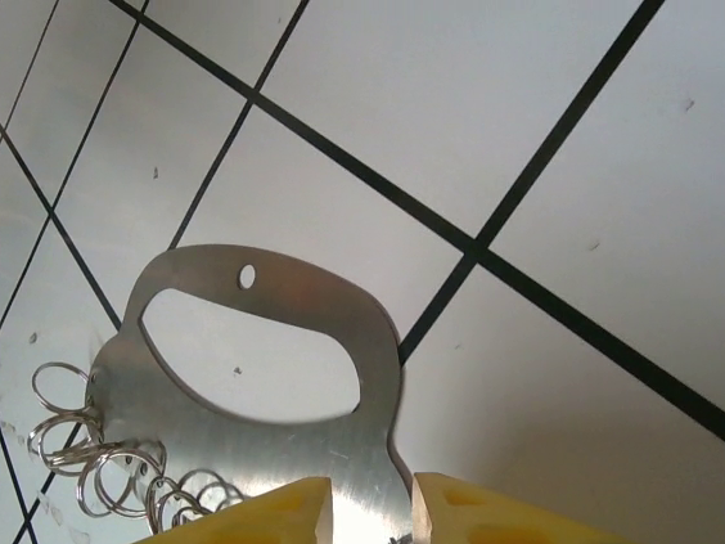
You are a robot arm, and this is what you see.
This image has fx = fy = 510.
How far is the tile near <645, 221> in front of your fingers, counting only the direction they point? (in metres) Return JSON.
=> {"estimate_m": 0.024}
